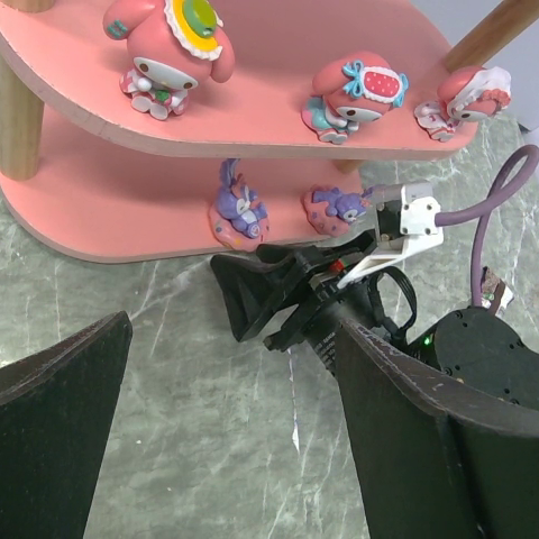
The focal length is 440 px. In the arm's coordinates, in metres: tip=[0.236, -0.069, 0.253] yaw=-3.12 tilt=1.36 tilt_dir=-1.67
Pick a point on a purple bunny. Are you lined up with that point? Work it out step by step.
Purple bunny: pixel (235, 197)
Where the gripper would land if lowered straight down: (98, 412)
Offset right in the picture ≈ 0.075 m
Offset up in the picture ≈ 0.176 m
Picture right, in the arm's axes = (cos(yaw), sin(yaw)) = (cos(-3.12), sin(-3.12)) = (-1.000, -0.022)
Picture up, in the arm's axes = (-sin(yaw), cos(yaw)) = (0.022, -1.000)
Move = offset right * picture right + offset up * picture up = 0.075 * (-1.000, -0.022) + 0.176 * (0.022, -1.000) = (-0.071, -0.178) m
New position = tip + move = (0.236, -0.069) + (-0.071, -0.178) = (0.165, -0.247) m
Distance to move = sqrt((-0.071)^2 + (-0.178)^2) = 0.192 m
Lined up (within 0.02 m)? 0.192 >= 0.02, so no
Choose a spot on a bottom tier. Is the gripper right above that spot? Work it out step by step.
Bottom tier: pixel (106, 202)
Where the gripper would land if lowered straight down: (98, 412)
Offset right in the picture ≈ -0.025 m
Offset up in the picture ≈ 0.169 m
Picture right, in the arm's axes = (cos(yaw), sin(yaw)) = (cos(-3.12), sin(-3.12)) = (-1.000, -0.022)
Picture up, in the arm's axes = (-sin(yaw), cos(yaw)) = (0.022, -1.000)
Move = offset right * picture right + offset up * picture up = -0.025 * (-1.000, -0.022) + 0.169 * (0.022, -1.000) = (0.029, -0.168) m
New position = tip + move = (0.236, -0.069) + (0.029, -0.168) = (0.265, -0.237) m
Distance to move = sqrt(0.029^2 + (-0.168)^2) = 0.170 m
Lined up (within 0.02 m)? 0.170 >= 0.02, so no
